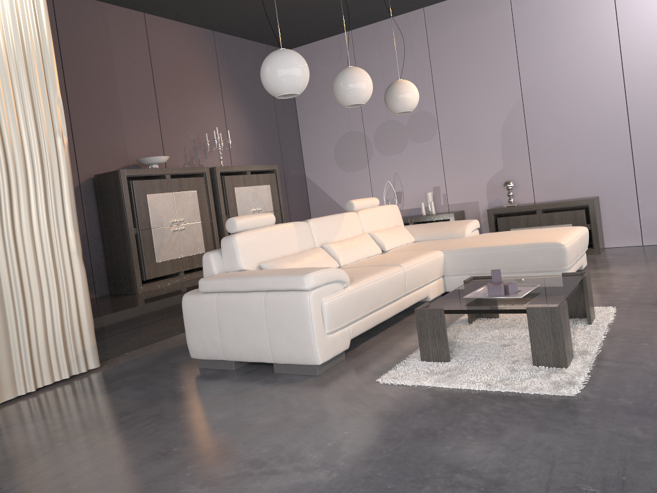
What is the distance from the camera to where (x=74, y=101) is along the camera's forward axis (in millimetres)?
4983

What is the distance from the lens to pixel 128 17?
557 cm

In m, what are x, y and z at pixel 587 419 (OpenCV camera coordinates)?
(0.91, 0.71, 2.00)

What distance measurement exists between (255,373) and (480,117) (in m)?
4.51

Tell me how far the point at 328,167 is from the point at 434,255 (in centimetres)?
369

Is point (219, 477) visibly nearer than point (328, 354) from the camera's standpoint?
Yes

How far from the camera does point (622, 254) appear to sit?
5.43 meters

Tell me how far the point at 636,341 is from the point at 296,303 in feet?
5.53

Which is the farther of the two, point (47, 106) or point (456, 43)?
point (456, 43)

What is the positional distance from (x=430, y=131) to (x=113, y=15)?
3692mm

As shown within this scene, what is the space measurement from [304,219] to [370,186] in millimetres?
1055

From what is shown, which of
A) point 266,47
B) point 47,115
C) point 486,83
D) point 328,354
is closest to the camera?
point 328,354

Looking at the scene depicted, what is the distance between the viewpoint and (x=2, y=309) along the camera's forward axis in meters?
3.18

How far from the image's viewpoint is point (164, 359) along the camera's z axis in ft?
12.1

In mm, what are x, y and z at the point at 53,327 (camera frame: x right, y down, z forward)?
(-1657, 655, 3425)

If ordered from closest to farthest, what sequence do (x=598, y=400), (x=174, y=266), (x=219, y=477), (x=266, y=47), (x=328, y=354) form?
(x=219, y=477)
(x=598, y=400)
(x=328, y=354)
(x=174, y=266)
(x=266, y=47)

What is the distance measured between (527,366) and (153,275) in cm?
345

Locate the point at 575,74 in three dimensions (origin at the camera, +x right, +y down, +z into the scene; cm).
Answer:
(259, -151, 596)

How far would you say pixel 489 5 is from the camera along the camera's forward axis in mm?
6350

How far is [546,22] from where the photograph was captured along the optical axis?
605 centimetres

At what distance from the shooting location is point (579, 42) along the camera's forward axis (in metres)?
5.91

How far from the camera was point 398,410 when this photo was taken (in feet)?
7.58

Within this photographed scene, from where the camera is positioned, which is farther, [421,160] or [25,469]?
[421,160]
